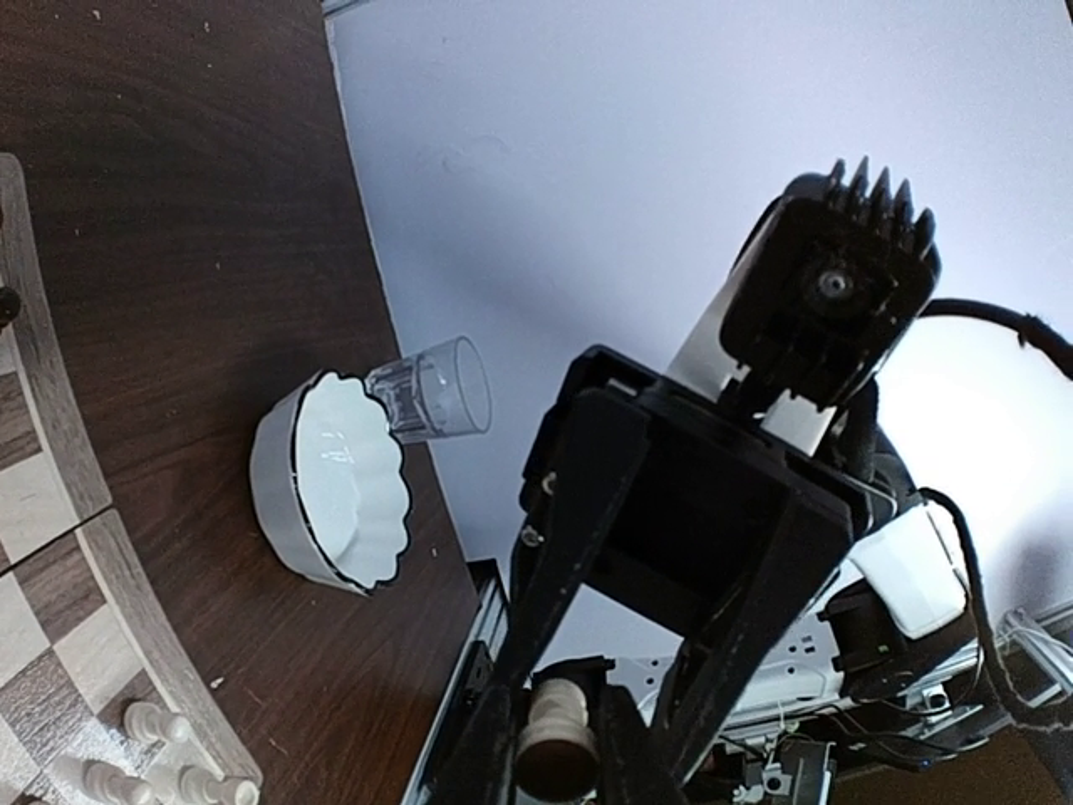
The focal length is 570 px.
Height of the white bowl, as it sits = 45 millimeters.
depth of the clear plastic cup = 433 millimeters.
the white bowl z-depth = 362 millimeters.
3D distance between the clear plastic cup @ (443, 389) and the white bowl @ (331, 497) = 123 millimeters.
